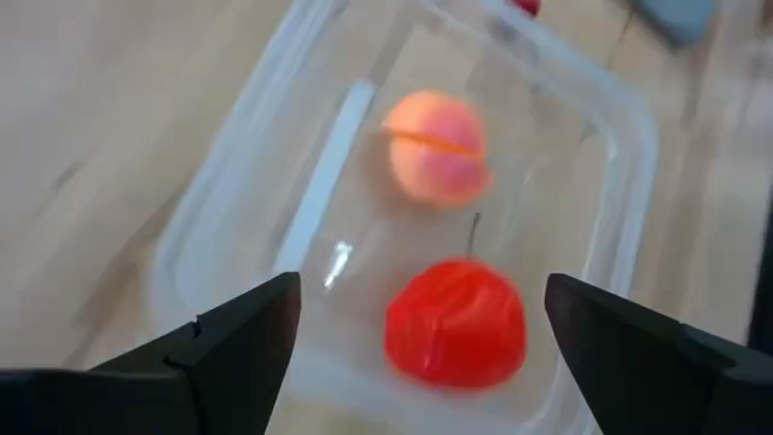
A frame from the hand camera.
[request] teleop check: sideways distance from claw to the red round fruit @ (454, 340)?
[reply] 1.6 centimetres to the right.
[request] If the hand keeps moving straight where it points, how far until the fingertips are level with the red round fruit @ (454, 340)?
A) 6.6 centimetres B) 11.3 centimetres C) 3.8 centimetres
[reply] C)
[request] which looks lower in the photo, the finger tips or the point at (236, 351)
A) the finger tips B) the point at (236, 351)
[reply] B)
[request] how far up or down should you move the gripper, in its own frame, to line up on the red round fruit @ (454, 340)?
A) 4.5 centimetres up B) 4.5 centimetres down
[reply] B)
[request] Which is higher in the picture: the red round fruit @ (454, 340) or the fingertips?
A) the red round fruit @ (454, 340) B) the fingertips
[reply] B)
